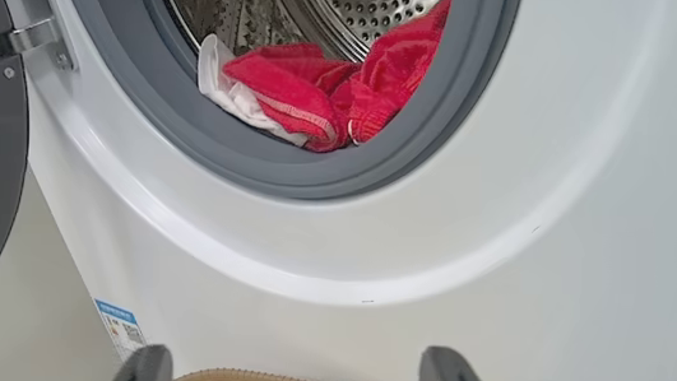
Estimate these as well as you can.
The z-distance from the camera to pixel x=596, y=338 is 0.382 metres.
The estimated depth of pixel x=663, y=22 from the camera is 0.303 metres.
Between pixel x=536, y=163 and pixel x=17, y=28, the greater distance from the camera belongs to pixel x=17, y=28.
From the viewpoint of this photo, pixel x=657, y=352 is 0.366 metres away.
